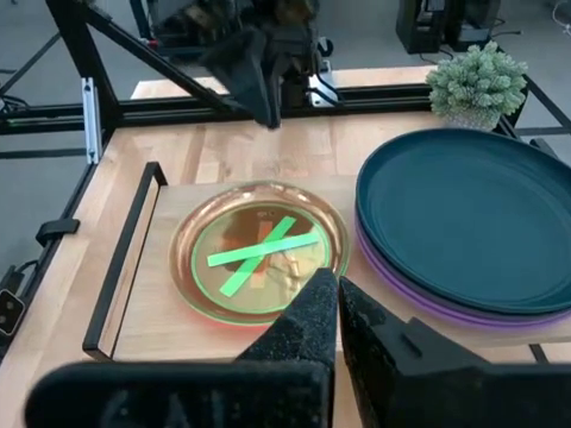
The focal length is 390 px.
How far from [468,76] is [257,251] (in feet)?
1.544

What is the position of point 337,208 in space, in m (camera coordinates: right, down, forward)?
(0.050, -0.005, 0.376)

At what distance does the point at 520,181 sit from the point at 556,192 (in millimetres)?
28

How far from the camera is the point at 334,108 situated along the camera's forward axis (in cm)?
72.9

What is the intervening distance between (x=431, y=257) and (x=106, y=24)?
60.7 cm

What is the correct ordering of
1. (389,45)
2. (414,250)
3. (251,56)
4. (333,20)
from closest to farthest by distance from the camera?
(414,250) → (251,56) → (389,45) → (333,20)

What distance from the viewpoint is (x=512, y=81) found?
59.5 cm

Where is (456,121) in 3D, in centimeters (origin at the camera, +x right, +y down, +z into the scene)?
(28.6, -15.4, 64.1)

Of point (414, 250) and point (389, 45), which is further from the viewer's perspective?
point (389, 45)

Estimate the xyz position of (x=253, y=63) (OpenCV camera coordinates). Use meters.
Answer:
(-0.027, -0.131, 0.337)

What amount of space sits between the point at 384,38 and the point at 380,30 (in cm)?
14.6

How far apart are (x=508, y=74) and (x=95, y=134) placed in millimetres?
686

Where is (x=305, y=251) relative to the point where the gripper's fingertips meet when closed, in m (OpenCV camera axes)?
(0.005, 0.014, 0.230)

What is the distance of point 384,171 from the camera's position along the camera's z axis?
0.341 meters

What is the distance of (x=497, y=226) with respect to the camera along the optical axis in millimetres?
306

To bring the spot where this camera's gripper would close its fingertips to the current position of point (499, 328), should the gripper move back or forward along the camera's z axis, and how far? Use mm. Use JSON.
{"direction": "forward", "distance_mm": 146}

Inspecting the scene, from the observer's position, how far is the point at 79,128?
0.754m

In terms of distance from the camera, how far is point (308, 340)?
0.065 meters

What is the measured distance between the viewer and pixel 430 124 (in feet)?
2.313

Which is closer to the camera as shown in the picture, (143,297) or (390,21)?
(143,297)

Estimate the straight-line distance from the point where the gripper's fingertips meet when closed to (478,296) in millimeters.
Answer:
203

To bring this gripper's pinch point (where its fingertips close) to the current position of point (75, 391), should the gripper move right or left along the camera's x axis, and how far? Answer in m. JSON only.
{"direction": "left", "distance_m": 0.032}

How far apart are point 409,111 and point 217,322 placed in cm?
59.2

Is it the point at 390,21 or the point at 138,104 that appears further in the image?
the point at 390,21

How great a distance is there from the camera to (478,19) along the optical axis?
2640 millimetres

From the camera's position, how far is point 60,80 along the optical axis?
8.540 ft

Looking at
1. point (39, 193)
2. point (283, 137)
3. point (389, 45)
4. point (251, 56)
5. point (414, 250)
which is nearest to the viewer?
point (414, 250)
